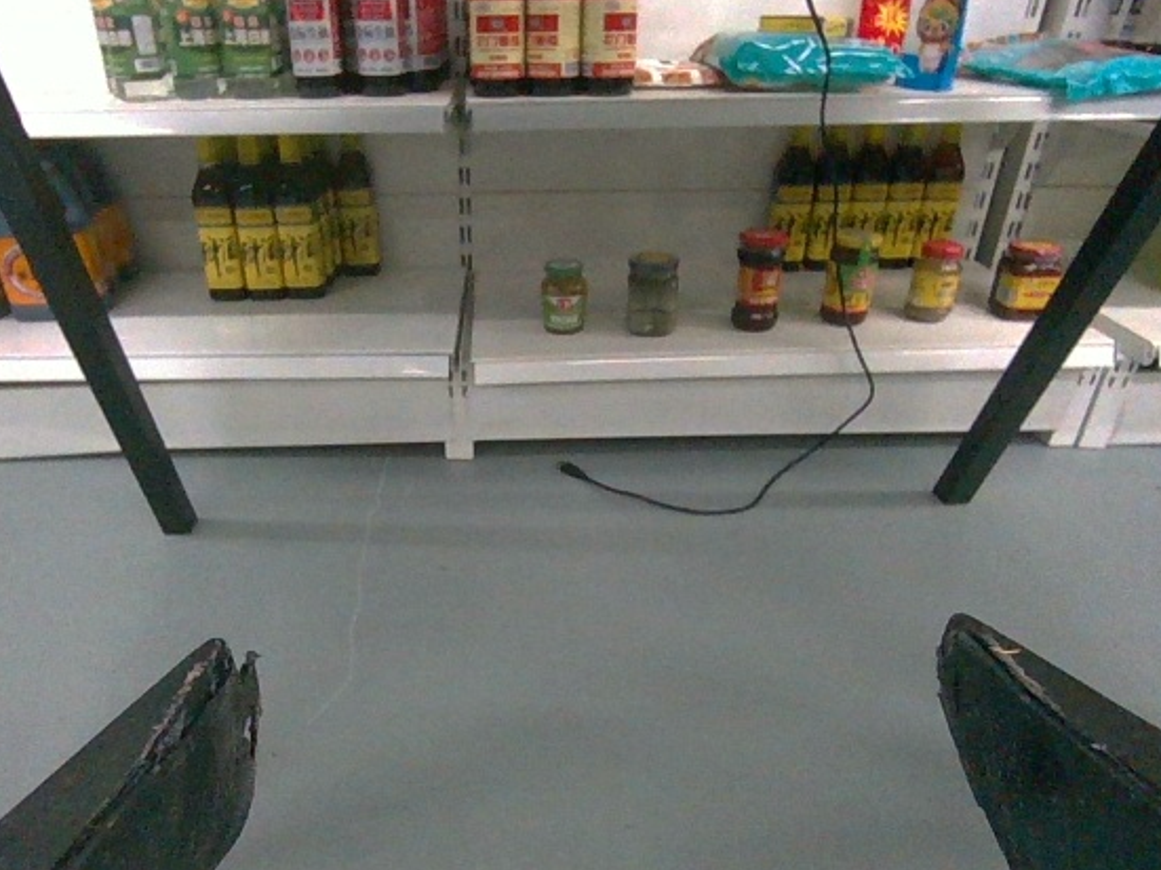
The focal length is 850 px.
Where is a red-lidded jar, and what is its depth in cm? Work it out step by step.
Location: (761, 249)
Opposite edges: (751, 331), (766, 229)
Apparent size = sqrt((766 - 751)^2 + (331 - 229)^2) = 103 px
True size ≈ 14.3 cm
Distance from the camera = focal length * true size / apparent size = 850 * 14.3 / 103 = 118.0 cm
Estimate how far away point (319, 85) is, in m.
1.107
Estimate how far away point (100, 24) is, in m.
1.053
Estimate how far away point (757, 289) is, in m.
1.188
